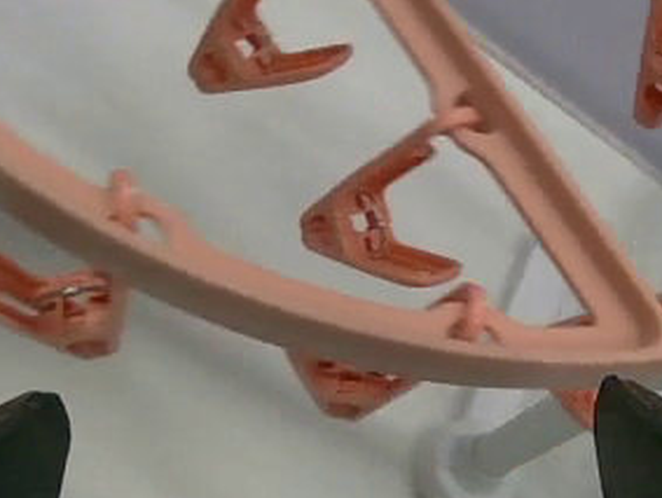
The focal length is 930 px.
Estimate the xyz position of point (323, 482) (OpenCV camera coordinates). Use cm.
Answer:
(-0.4, 13.2, 51.7)

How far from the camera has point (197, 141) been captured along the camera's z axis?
586 millimetres

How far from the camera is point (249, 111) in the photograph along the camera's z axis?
610mm

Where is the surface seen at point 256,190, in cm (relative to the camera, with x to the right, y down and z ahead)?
(-4.6, -3.6, 58.5)

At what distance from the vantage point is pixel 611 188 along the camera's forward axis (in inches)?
27.69

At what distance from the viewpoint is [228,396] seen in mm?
520

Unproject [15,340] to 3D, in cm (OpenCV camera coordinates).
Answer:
(-16.6, 4.8, 49.0)

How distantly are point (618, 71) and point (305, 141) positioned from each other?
25.4cm

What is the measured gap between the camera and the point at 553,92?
725 millimetres

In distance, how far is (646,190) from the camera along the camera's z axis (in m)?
0.716

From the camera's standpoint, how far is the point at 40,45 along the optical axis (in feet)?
1.886

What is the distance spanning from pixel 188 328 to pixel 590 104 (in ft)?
1.253

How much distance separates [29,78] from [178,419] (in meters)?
0.225

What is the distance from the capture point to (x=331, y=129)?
629mm

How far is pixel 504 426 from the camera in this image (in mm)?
542
